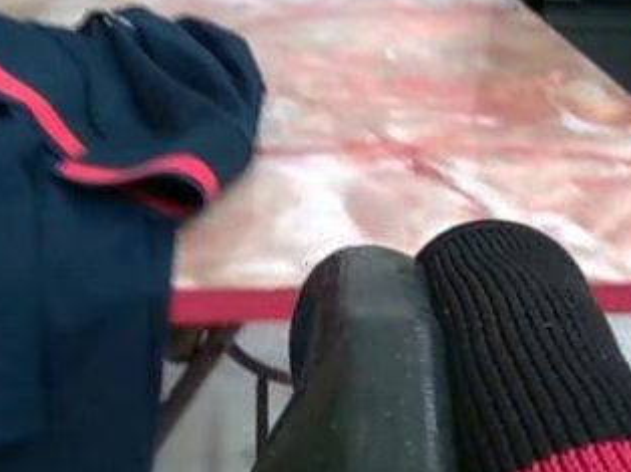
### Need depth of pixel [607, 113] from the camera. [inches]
about 20.7 in

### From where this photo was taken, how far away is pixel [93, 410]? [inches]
about 13.4 in

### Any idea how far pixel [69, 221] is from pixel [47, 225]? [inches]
about 0.4 in

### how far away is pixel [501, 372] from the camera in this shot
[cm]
about 6.8 cm

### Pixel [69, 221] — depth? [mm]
about 354 mm

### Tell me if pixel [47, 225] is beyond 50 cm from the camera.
no

